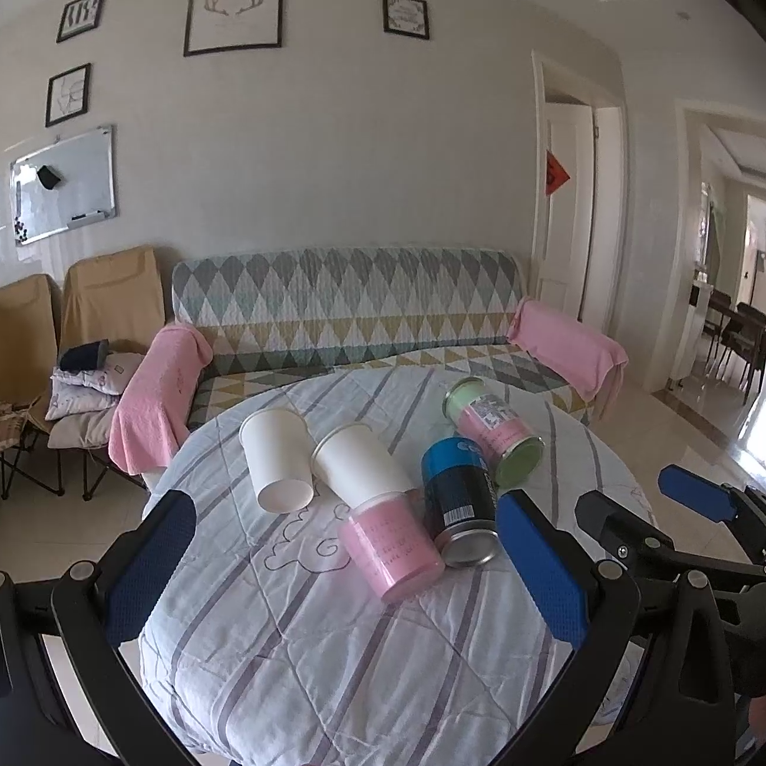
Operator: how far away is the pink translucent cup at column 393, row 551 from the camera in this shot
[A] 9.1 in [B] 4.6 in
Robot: [A]
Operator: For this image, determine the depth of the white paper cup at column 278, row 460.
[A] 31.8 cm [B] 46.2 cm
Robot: [A]
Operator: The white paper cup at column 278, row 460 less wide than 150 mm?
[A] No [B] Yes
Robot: [B]
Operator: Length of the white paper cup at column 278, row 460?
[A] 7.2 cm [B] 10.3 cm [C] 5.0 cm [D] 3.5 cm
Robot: [B]
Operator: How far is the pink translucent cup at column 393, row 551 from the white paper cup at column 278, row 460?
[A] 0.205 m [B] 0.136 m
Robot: [B]
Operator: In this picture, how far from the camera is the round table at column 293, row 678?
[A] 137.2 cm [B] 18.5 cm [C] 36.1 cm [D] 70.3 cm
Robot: [B]
